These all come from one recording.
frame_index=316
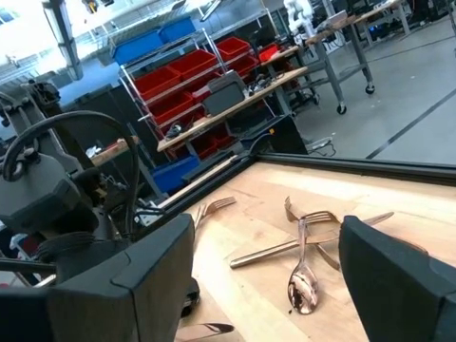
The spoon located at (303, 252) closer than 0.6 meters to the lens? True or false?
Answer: true
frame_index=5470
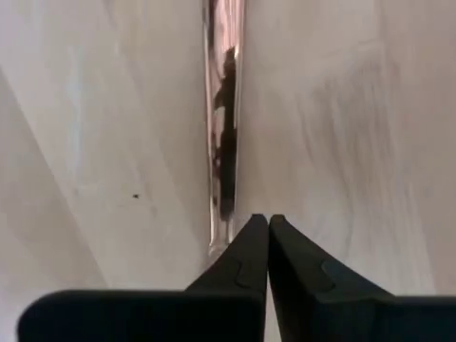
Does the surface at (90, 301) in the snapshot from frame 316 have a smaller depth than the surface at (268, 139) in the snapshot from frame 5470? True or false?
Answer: true
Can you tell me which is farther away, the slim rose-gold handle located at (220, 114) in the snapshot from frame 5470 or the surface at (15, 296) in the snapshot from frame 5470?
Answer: the surface at (15, 296) in the snapshot from frame 5470
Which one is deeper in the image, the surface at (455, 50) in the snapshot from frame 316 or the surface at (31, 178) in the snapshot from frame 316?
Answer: the surface at (455, 50) in the snapshot from frame 316
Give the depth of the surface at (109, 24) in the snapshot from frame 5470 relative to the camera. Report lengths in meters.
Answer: 0.1 meters
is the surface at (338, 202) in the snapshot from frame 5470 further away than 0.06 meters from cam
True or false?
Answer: true
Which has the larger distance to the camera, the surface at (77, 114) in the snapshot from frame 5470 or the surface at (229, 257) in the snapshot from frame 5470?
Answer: the surface at (77, 114) in the snapshot from frame 5470
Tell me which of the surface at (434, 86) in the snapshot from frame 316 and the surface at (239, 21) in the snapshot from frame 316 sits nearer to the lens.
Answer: the surface at (434, 86) in the snapshot from frame 316
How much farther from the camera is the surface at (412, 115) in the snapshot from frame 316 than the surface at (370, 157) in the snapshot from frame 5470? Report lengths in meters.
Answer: 2.7 meters
